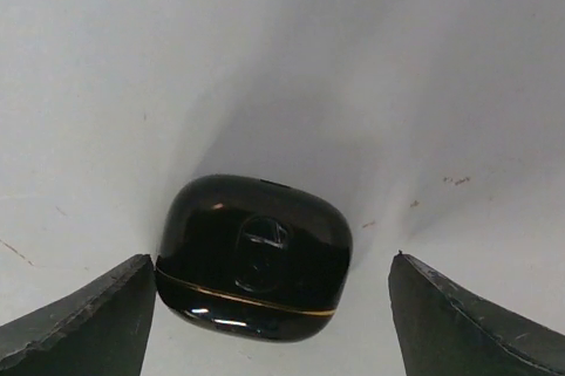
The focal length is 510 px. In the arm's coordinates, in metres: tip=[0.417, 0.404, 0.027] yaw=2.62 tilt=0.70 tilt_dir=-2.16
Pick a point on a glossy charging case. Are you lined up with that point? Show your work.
Glossy charging case: pixel (253, 258)
Spot straight below the gripper: (272, 265)
Error right in the image ≈ -0.006 m
Error up in the image ≈ 0.006 m
Image right, in the arm's axes = (cos(yaw), sin(yaw)) = (cos(2.62), sin(2.62)) = (-0.867, 0.498)
Image up, in the arm's axes = (-sin(yaw), cos(yaw)) = (-0.498, -0.867)
Move = error right * image right + error up * image up = -0.006 * (-0.867, 0.498) + 0.006 * (-0.498, -0.867) = (0.002, -0.008) m
New position = tip + move = (0.417, 0.404) + (0.002, -0.008) = (0.419, 0.396) m
Length of the move = sqrt(0.002^2 + (-0.008)^2) = 0.008 m
Lined up (within 0.02 m)? 0.008 < 0.02, so yes
